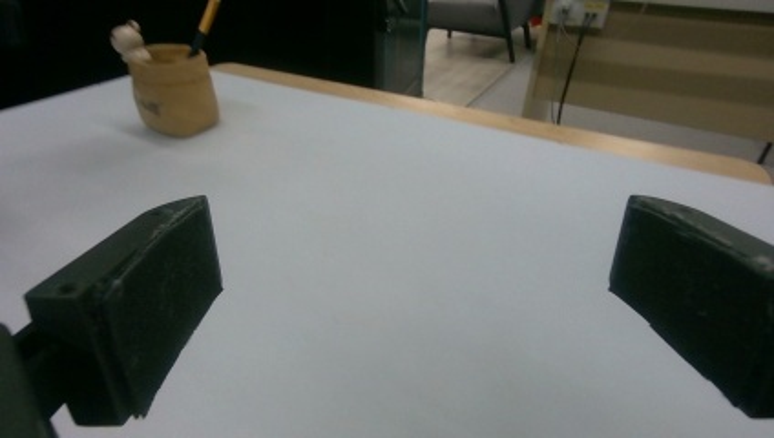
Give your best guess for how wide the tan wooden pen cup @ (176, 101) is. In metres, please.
around 0.077 metres

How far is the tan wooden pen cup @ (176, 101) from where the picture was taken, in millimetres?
around 396 millimetres

